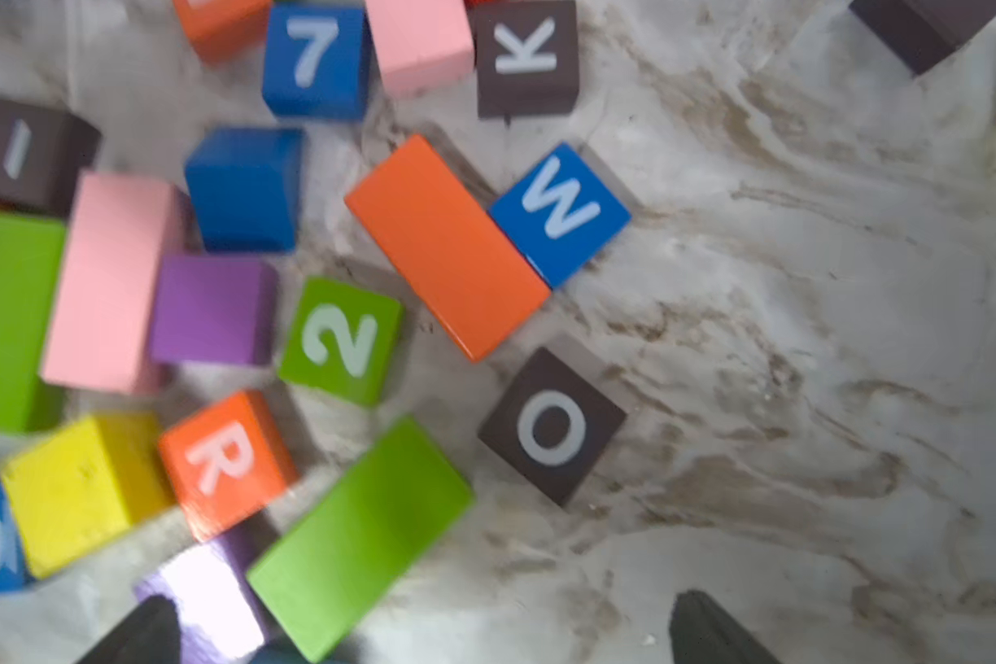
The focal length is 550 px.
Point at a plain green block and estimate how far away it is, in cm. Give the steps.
Pixel: (333, 566)
Endpoints: (278, 622), (443, 456)
Apparent span = sqrt((443 - 278)**2 + (622 - 456)**2) = 234 px
Actual span ~ 6.0 cm
Depth = focal length * actual span / apparent span = 550 * 6.0 / 234 = 14.1 cm
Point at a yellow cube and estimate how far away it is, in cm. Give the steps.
Pixel: (89, 482)
Endpoints: (57, 430), (117, 536)
Apparent span = sqrt((117 - 57)**2 + (536 - 430)**2) = 122 px
Actual span ~ 3.0 cm
Depth = focal length * actual span / apparent span = 550 * 3.0 / 122 = 13.5 cm
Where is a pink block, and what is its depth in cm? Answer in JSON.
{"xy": [414, 0], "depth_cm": 16.6}
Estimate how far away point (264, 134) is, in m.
0.174
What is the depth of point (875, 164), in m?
0.166
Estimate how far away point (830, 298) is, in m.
0.162
